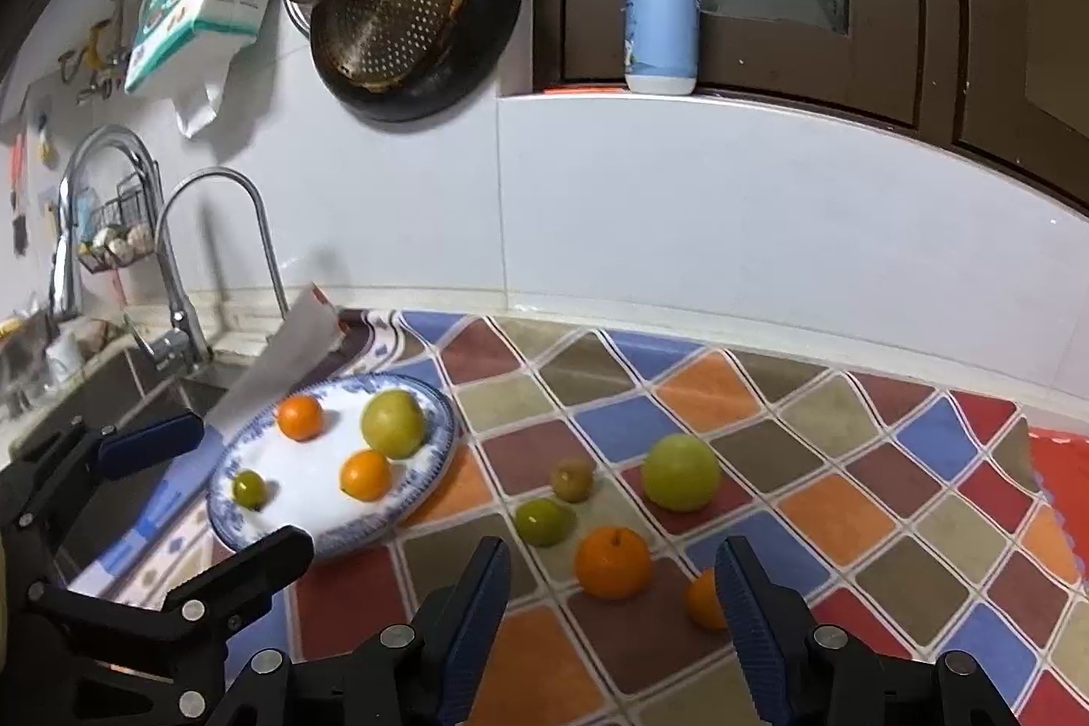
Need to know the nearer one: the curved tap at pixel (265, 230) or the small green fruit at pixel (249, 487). The small green fruit is nearer the lens.
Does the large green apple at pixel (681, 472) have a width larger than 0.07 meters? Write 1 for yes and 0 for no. 0
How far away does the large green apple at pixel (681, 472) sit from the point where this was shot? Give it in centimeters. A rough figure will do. Around 28 centimeters.
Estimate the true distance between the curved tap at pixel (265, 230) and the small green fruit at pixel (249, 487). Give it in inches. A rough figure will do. I'd say 10 inches.
